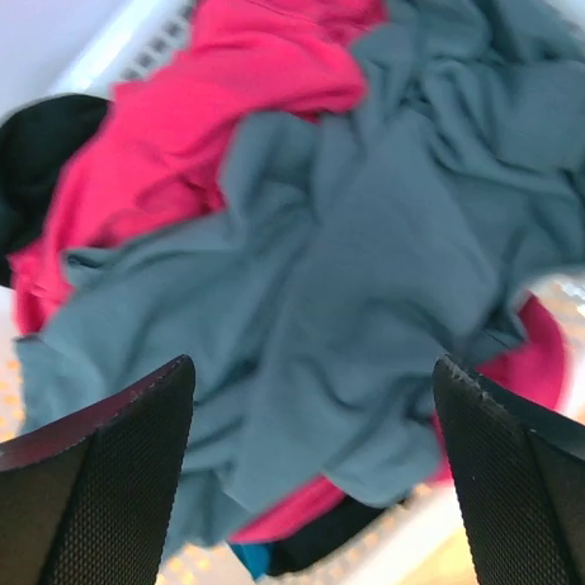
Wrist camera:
Versus the magenta-pink shirt at column 210, row 102, is the slate blue-grey shirt at column 400, row 292 further right or further left in the image? Right
gripper needs to avoid the black shirt at column 32, row 165 — move left or right? Right
Does pushing the gripper 7 cm ahead make its fingertips overshoot the magenta-pink shirt at column 210, row 102? True or false? False
With respect to the image's vertical axis, is the black shirt at column 32, row 165 displaced down or up from the slate blue-grey shirt at column 400, row 292? Up
